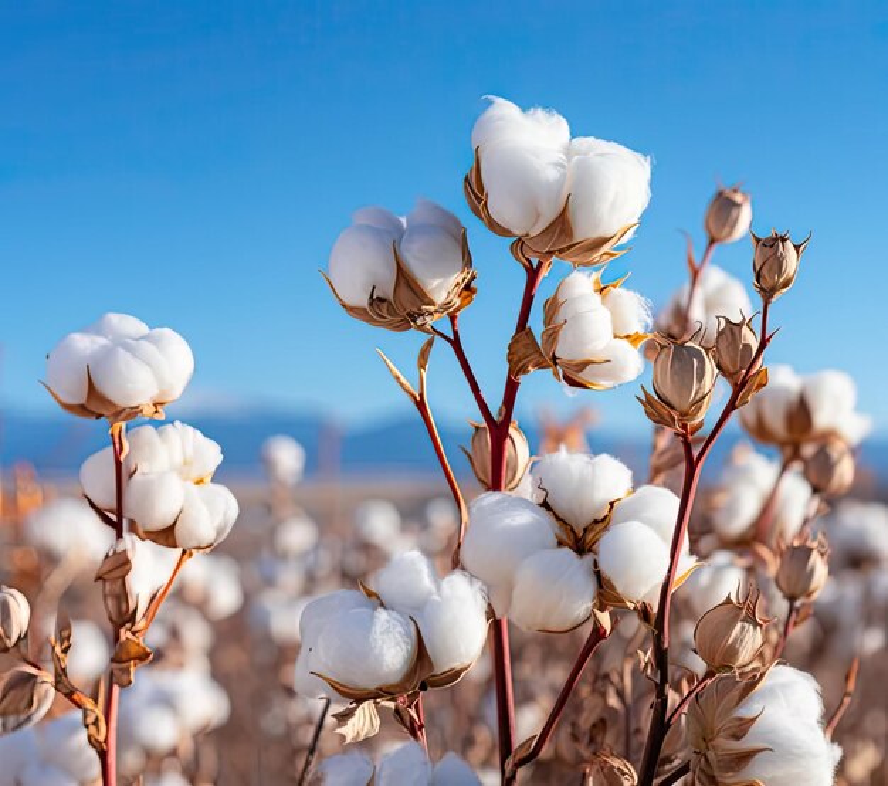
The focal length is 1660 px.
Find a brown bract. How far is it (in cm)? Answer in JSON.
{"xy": [548, 236], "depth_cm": 68.8}
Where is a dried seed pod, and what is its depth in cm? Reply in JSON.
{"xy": [731, 633], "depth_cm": 63.8}
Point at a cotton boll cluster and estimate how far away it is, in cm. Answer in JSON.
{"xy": [392, 632], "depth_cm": 62.6}
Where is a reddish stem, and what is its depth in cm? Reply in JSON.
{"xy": [563, 695], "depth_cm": 66.0}
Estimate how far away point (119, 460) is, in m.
0.727
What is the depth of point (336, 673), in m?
0.627
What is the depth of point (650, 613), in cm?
65.7
